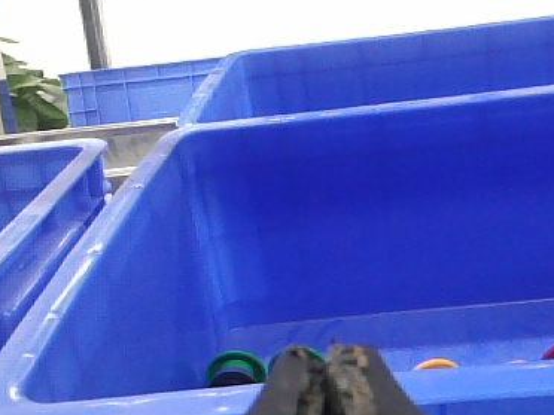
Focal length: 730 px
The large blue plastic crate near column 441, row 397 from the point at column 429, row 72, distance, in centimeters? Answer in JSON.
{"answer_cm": 61.6}
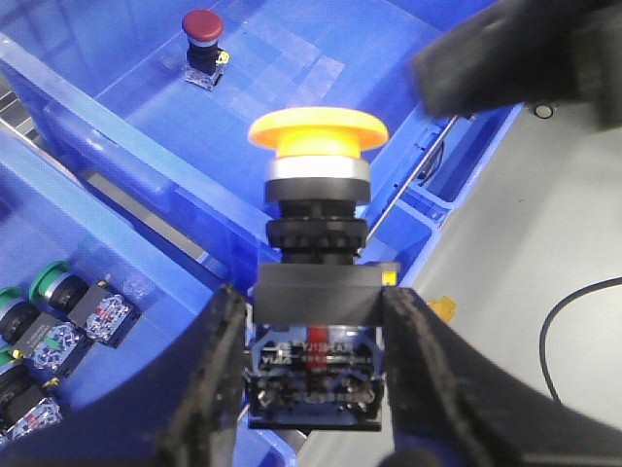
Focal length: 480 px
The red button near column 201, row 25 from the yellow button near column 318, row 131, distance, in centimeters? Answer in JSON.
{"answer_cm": 37.6}
